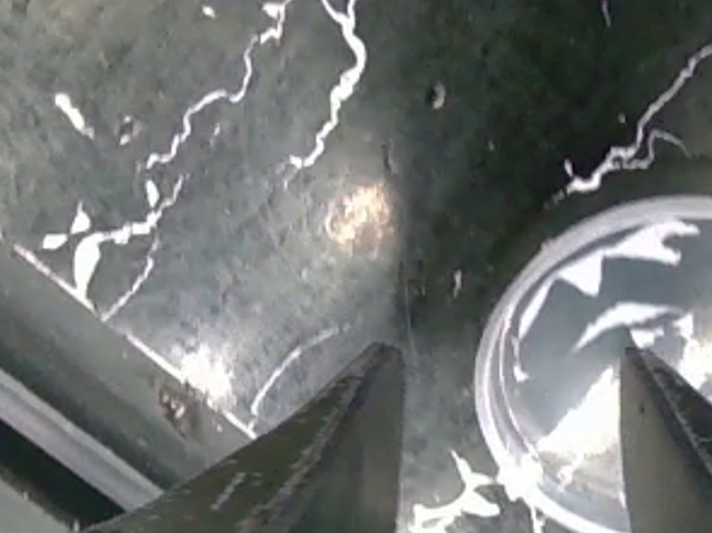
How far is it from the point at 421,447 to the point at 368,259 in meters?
0.038

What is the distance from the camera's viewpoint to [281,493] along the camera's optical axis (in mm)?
91

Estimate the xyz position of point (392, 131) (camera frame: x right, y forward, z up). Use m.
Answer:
(0.006, 0.143, 0.020)

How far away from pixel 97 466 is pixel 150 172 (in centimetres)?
6.9

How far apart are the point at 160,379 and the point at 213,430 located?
14mm

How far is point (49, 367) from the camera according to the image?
0.185 meters

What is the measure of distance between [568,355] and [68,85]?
8.9cm

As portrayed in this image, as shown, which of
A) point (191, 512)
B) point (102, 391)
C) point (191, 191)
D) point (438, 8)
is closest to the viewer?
point (191, 512)

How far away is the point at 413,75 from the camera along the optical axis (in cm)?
13.8

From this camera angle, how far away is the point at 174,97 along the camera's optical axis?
0.148 m

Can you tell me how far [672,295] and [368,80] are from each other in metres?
0.058

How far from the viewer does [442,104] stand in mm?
140

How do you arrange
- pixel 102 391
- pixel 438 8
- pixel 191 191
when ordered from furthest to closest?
pixel 102 391, pixel 191 191, pixel 438 8

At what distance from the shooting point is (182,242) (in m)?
0.160

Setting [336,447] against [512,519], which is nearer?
[336,447]

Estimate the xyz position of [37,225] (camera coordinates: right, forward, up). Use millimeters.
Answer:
(-51, 164, 7)

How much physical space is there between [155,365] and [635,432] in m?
0.092

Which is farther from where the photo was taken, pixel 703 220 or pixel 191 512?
pixel 703 220

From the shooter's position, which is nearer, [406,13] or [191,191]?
[406,13]

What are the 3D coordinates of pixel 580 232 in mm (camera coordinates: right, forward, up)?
(35, 144, 5)

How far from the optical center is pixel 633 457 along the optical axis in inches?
4.75

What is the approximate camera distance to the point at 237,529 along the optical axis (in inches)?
3.24

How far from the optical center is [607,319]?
150mm
